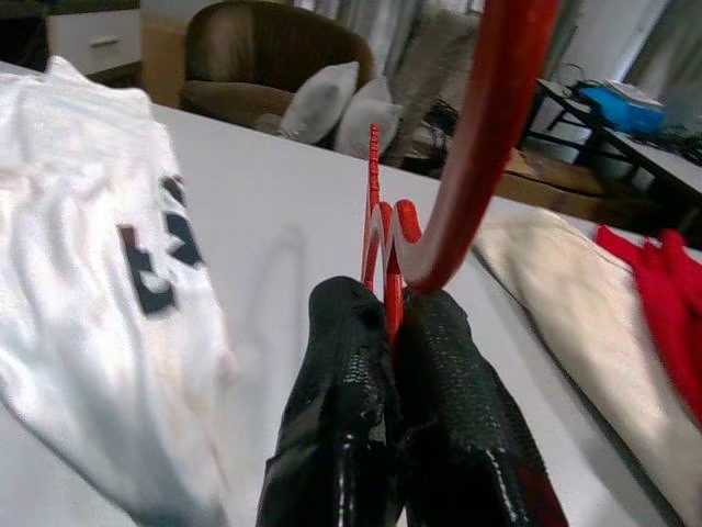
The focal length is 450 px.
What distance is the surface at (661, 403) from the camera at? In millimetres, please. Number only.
270
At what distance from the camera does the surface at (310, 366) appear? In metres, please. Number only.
0.069
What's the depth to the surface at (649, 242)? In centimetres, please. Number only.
54.3
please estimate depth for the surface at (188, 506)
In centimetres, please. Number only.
17.7
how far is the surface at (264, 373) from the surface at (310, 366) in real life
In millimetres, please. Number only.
185
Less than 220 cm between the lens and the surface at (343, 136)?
Yep.
